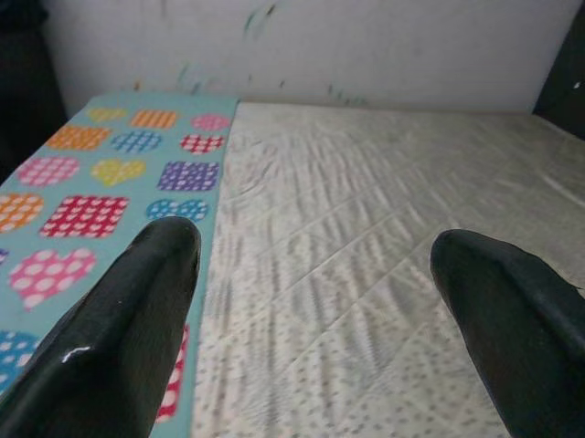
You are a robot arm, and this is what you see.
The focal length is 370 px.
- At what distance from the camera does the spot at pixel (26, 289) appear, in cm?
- About 55.8 cm from the camera.
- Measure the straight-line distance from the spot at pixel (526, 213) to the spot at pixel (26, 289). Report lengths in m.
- 0.967 m
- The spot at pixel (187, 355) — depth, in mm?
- That's 481 mm.
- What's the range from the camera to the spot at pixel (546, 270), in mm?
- The camera is 72 mm from the spot at pixel (546, 270).
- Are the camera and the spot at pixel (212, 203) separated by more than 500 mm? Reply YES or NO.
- YES.
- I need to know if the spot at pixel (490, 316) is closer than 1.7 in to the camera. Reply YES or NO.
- NO.
